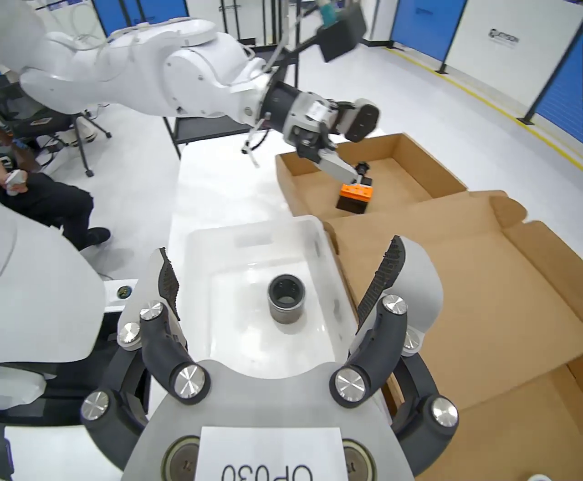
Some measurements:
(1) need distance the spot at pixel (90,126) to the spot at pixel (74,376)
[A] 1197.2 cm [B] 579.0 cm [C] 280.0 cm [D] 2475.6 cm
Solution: C
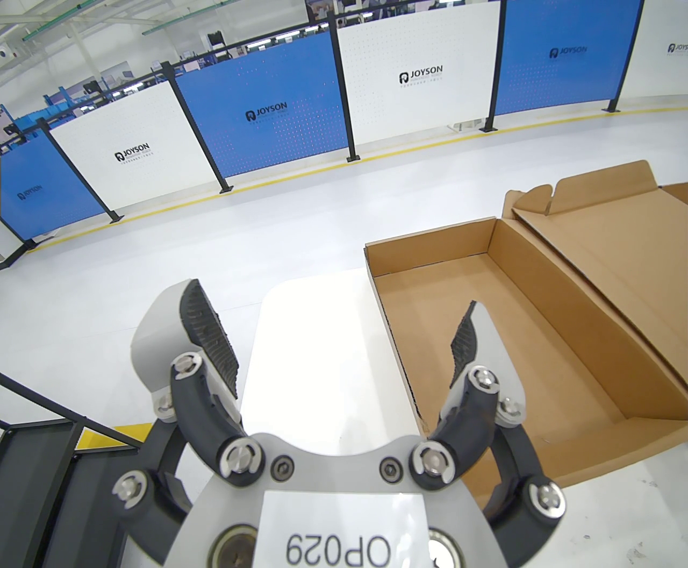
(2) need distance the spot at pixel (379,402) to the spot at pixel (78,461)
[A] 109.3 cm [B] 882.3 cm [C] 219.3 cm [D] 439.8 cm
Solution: A
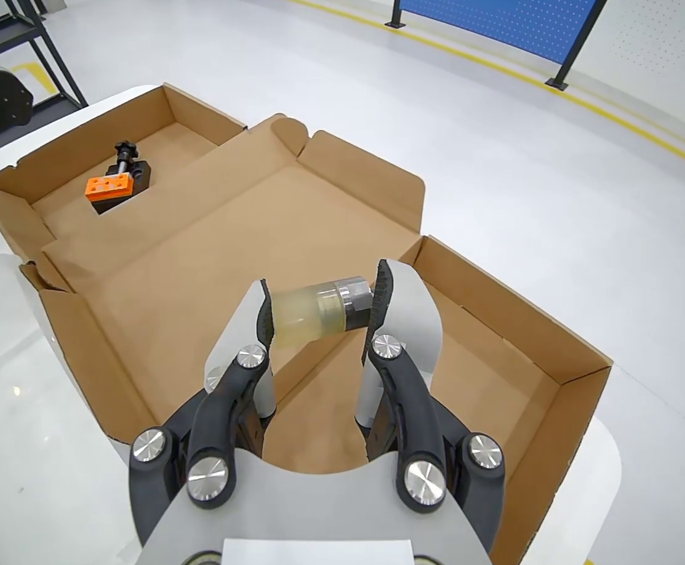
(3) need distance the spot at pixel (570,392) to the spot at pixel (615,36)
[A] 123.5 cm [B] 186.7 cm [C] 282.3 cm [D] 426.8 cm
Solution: C
